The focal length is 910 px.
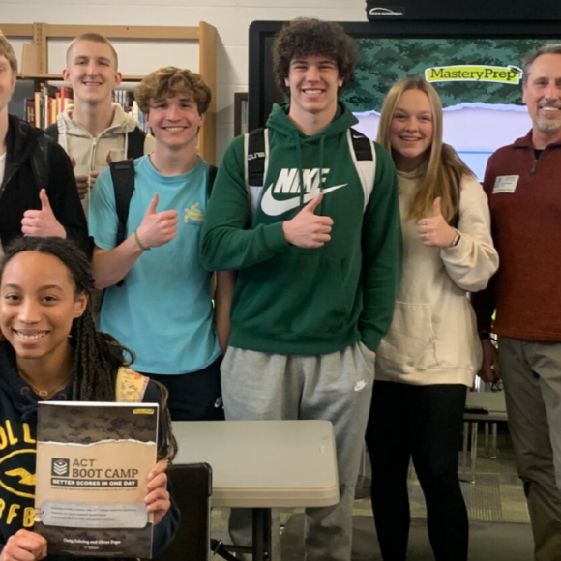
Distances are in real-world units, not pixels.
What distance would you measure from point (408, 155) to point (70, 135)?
3.39 feet

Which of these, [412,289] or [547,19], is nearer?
[412,289]

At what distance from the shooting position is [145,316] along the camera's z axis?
2.36 m

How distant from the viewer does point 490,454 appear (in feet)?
15.2

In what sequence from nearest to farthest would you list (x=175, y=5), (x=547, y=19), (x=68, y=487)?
(x=68, y=487)
(x=547, y=19)
(x=175, y=5)

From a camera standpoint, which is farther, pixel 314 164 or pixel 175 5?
pixel 175 5

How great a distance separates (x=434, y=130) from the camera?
242 centimetres

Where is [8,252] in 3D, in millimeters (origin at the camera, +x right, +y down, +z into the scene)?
(-486, -49, 1690)

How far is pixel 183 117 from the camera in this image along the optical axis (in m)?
2.39

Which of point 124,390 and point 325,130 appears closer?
point 124,390

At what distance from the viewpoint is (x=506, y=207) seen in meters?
2.43

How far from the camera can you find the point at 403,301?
95.0 inches

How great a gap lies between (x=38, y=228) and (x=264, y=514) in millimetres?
831

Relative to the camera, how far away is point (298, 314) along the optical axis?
2261 millimetres

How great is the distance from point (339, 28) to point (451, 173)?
0.48 m

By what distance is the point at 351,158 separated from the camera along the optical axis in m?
2.30

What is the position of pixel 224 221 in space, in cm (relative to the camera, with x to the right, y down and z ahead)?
(-13, -14, 225)

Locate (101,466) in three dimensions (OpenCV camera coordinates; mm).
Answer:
(-254, 265, 1323)

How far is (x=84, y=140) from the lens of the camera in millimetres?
2789

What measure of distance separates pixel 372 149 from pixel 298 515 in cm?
151

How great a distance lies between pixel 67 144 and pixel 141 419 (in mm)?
1654

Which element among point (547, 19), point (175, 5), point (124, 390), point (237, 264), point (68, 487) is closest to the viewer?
point (68, 487)

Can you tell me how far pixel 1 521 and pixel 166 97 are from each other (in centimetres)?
124
